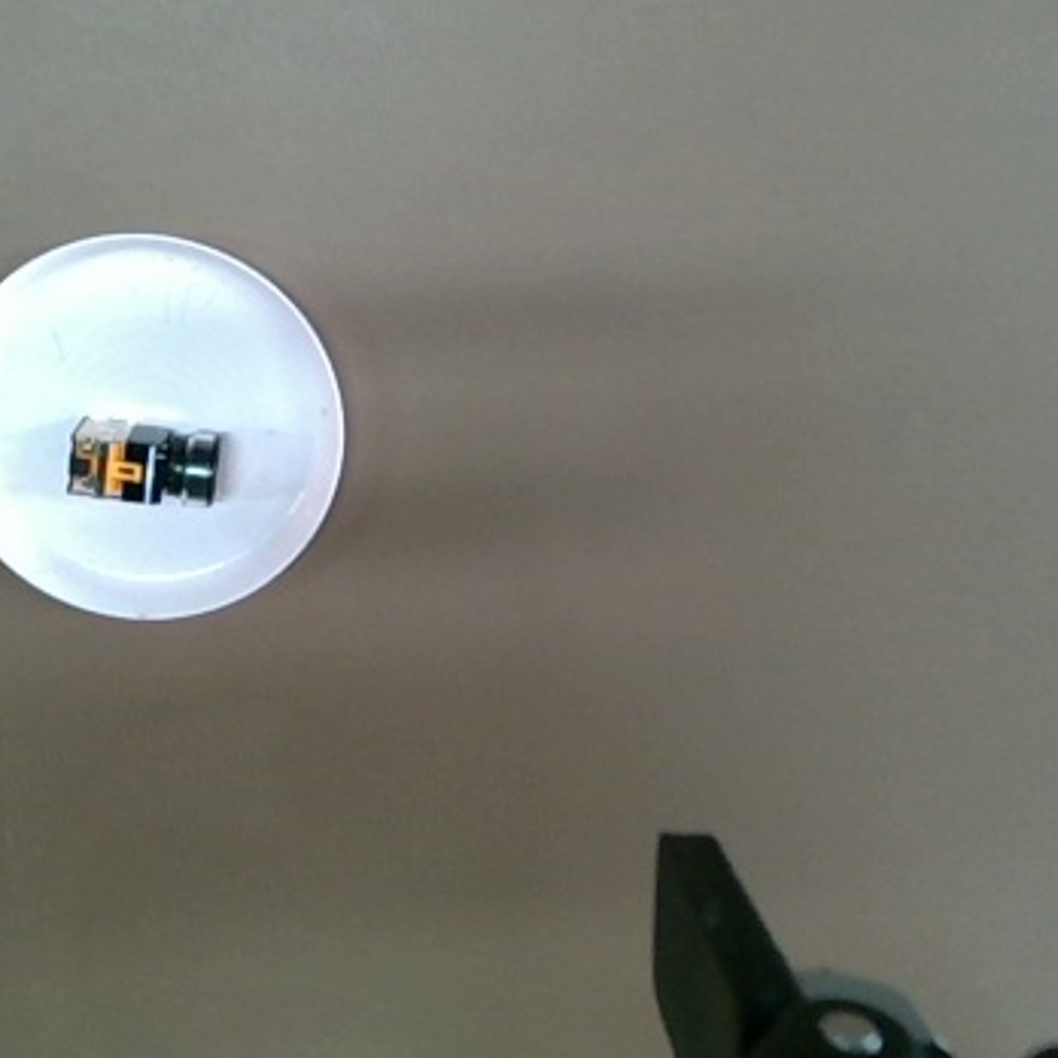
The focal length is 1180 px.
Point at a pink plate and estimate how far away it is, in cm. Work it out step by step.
Pixel: (25, 472)
Opposite edges: (142, 235), (142, 618)
Apparent size = 618 - 235 = 383 px
Real size ≈ 18.3 cm
Distance from the camera = focal length × real size / apparent size = 1180 × 18.3 / 383 = 56.4 cm
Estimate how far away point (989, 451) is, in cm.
59.0
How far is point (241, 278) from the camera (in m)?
0.534
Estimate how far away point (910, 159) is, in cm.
55.0
